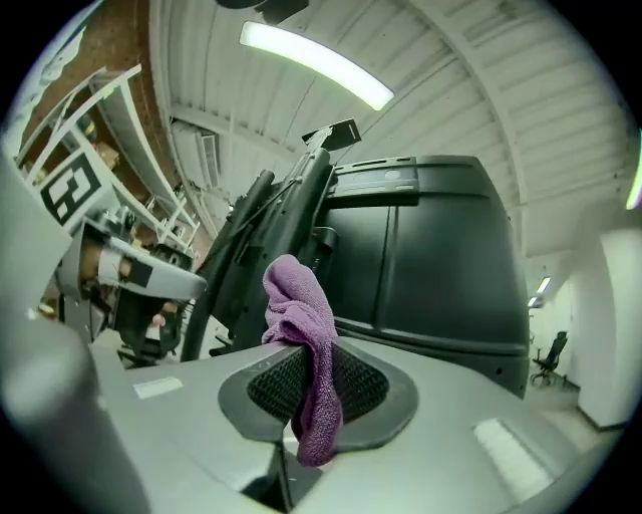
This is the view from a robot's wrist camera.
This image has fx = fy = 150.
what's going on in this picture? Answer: A fisheye wrist view shows a purple cloth at the gripper, with a big black panelled object behind it in a room with a white ribbed ceiling.
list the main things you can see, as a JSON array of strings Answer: ["purple cloth", "grey gripper", "large black panelled object", "ceiling lights", "black and white square marker", "office chair", "white railing"]
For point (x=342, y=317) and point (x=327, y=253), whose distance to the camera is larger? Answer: point (x=327, y=253)
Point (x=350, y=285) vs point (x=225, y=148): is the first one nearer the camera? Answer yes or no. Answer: yes
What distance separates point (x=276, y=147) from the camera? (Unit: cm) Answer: 165.9 cm
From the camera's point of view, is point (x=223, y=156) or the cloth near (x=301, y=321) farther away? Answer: point (x=223, y=156)
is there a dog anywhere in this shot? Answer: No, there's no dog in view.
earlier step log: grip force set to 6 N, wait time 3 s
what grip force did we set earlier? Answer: 6 N
